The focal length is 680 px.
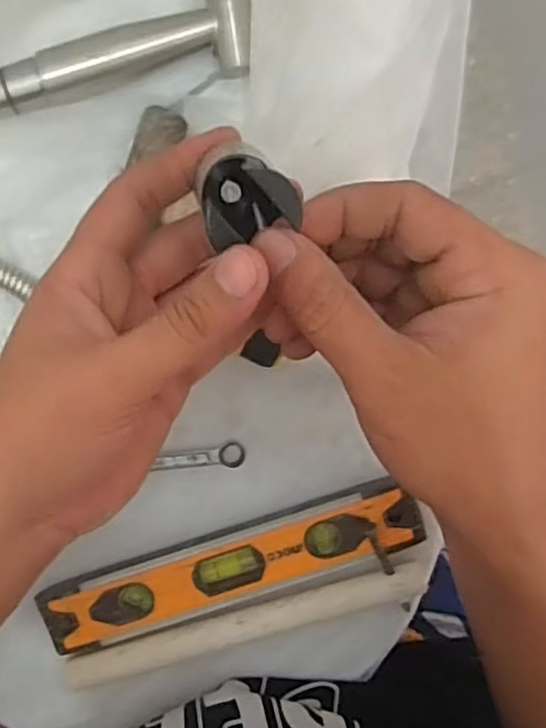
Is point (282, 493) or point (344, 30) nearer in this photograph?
point (344, 30)

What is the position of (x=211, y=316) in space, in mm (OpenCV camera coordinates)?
(-20, -15, 225)

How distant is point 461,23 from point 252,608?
320mm

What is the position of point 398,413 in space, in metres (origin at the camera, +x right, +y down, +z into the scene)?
(0.042, 0.017, 0.234)

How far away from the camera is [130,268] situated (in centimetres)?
26.5

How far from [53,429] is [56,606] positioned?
19.4 cm

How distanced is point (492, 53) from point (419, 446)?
685 mm

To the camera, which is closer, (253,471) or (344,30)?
(344,30)

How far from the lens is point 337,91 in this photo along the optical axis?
0.307 metres

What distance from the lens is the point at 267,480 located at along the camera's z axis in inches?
15.06

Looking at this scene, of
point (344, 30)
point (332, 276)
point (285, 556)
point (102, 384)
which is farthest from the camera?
point (285, 556)

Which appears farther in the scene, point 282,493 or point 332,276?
point 282,493

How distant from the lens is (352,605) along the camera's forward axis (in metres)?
0.371

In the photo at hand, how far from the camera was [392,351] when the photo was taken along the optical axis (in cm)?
23.1

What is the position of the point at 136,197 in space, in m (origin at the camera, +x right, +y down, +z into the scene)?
(-0.051, -0.061, 0.258)

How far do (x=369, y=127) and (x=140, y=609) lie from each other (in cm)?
27.4

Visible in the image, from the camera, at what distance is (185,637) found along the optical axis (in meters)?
0.368

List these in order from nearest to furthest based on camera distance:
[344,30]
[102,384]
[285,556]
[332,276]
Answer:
[102,384] → [332,276] → [344,30] → [285,556]

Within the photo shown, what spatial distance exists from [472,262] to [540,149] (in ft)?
1.933

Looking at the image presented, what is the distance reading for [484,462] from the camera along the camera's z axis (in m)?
0.231

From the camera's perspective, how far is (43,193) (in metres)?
0.345

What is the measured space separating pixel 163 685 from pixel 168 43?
0.347 meters

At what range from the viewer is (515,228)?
0.800 meters
